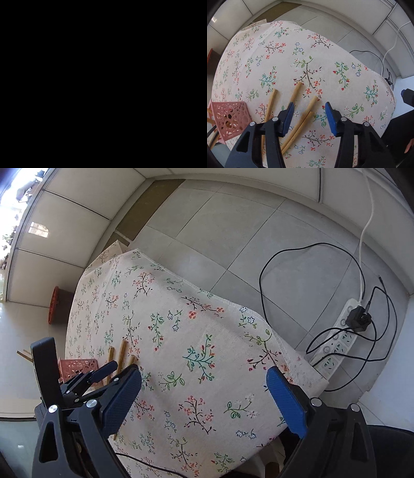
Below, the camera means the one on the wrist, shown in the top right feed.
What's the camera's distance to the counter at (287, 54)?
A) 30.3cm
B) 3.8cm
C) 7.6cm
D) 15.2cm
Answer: D) 15.2cm
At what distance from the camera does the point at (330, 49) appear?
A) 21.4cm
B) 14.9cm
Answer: B) 14.9cm
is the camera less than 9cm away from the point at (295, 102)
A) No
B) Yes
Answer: A) No
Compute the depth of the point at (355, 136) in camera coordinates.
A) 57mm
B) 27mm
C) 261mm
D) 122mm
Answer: D) 122mm
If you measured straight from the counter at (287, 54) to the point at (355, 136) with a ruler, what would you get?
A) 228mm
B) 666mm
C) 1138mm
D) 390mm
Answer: A) 228mm
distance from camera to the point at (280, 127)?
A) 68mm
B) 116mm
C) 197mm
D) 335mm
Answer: A) 68mm
